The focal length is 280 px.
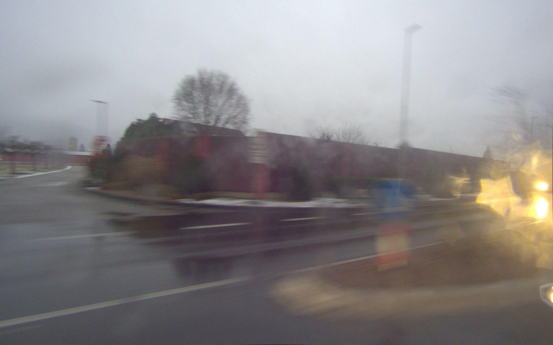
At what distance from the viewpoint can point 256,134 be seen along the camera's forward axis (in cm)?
1289

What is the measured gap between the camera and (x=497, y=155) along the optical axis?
7.00m

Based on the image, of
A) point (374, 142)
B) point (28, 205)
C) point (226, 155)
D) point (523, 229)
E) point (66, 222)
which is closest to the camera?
point (523, 229)

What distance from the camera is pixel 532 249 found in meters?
5.20

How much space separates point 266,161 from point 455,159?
21.2 metres

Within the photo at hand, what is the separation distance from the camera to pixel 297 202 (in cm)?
1198

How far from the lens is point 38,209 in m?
9.03

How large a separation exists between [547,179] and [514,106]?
1.80 meters

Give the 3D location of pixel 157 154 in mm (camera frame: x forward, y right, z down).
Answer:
(15438, -6614, -1074)

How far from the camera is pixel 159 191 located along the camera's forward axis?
41.5ft

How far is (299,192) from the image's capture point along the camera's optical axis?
12.9 m

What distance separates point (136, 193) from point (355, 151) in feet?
40.8

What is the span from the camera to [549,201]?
6.62 m

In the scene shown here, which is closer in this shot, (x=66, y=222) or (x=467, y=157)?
(x=66, y=222)

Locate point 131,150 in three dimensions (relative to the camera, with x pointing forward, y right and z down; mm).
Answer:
(18294, -9493, -1500)

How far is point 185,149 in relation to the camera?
47.3 feet

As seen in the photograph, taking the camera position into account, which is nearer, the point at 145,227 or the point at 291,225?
the point at 291,225

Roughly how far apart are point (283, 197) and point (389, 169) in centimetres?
857

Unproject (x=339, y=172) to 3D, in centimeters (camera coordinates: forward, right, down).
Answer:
(1670, 358, -10)

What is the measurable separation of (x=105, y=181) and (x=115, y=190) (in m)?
2.32

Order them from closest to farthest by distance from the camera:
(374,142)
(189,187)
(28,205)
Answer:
1. (28,205)
2. (189,187)
3. (374,142)

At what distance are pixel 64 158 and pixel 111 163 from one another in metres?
12.8
